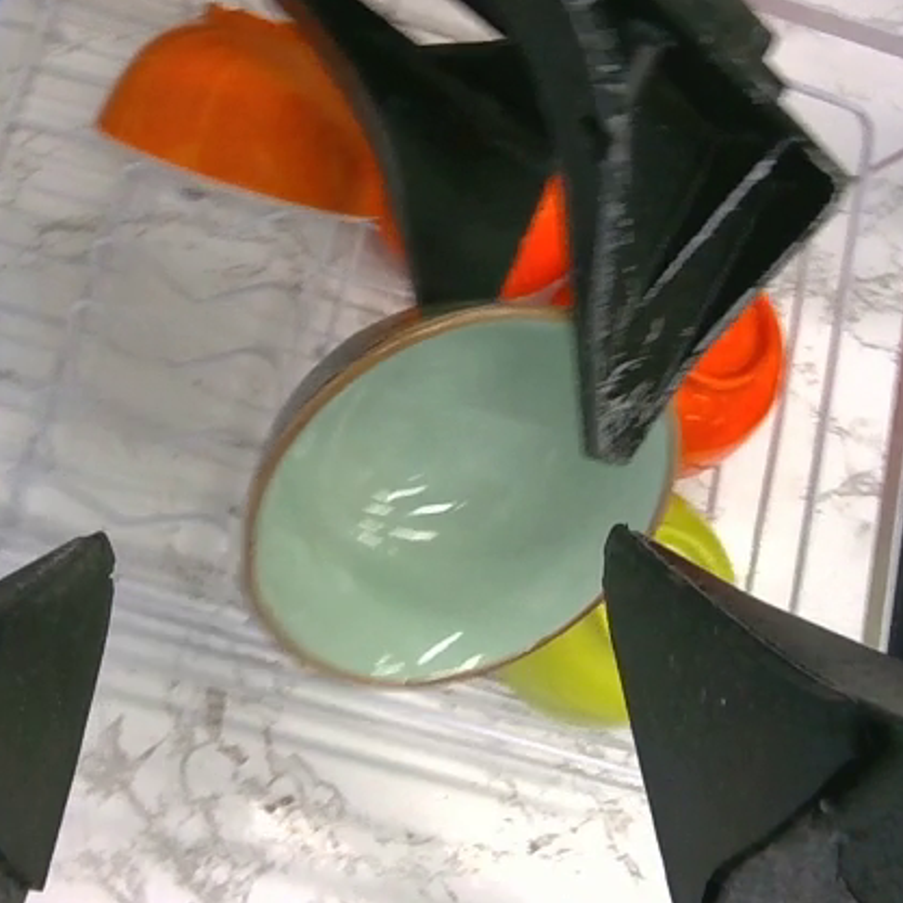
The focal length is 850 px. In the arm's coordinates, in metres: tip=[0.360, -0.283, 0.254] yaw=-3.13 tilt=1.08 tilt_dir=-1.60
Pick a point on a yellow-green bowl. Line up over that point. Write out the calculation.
Yellow-green bowl: at (566, 681)
Spot straight below the gripper: (339, 576)
Offset right in the image: about 0.091 m
Offset up in the image: about -0.035 m
Image right, in the arm's axes = (cos(yaw), sin(yaw)) = (cos(-3.13), sin(-3.13)) = (-1.000, -0.012)
Image up, in the arm's axes = (-sin(yaw), cos(yaw)) = (0.012, -1.000)
Move = offset right * image right + offset up * image up = 0.091 * (-1.000, -0.012) + (-0.035) * (0.012, -1.000) = (-0.091, 0.034) m
Goal = tip + move = (0.360, -0.283) + (-0.091, 0.034) = (0.269, -0.249) m
Length of the move = sqrt((-0.091)^2 + 0.034^2) = 0.097 m
Lined up already (within 0.02 m)? 0.097 >= 0.02, so no
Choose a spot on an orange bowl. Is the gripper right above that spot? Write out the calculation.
Orange bowl: at (230, 98)
Spot straight below the gripper: (339, 576)
Offset right in the image: about -0.036 m
Offset up in the image: about 0.166 m
Image right, in the arm's axes = (cos(yaw), sin(yaw)) = (cos(-3.13), sin(-3.13)) = (-1.000, -0.012)
Image up, in the arm's axes = (-sin(yaw), cos(yaw)) = (0.012, -1.000)
Move = offset right * image right + offset up * image up = -0.036 * (-1.000, -0.012) + 0.166 * (0.012, -1.000) = (0.038, -0.166) m
Goal = tip + move = (0.360, -0.283) + (0.038, -0.166) = (0.398, -0.449) m
Length of the move = sqrt(0.038^2 + (-0.166)^2) = 0.170 m
Lined up (within 0.02 m)? 0.170 >= 0.02, so no
